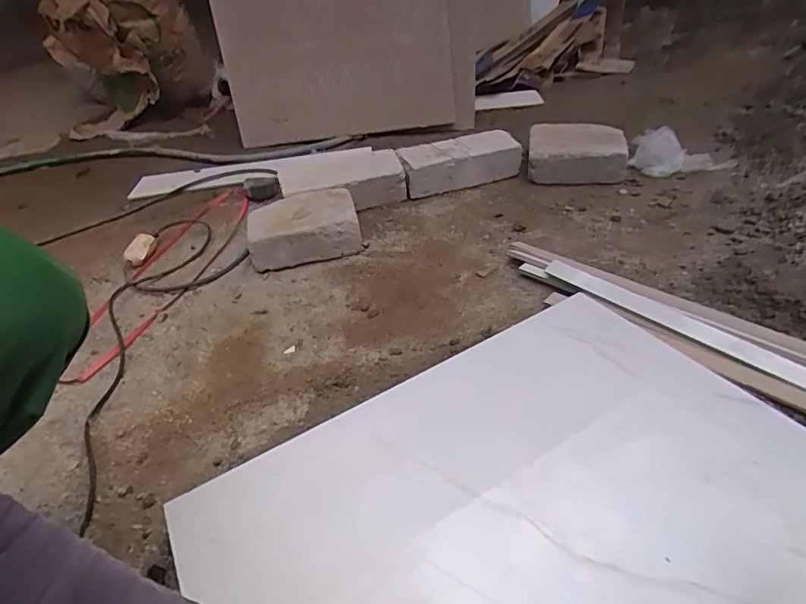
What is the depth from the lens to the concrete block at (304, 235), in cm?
95.4
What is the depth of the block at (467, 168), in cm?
111.1
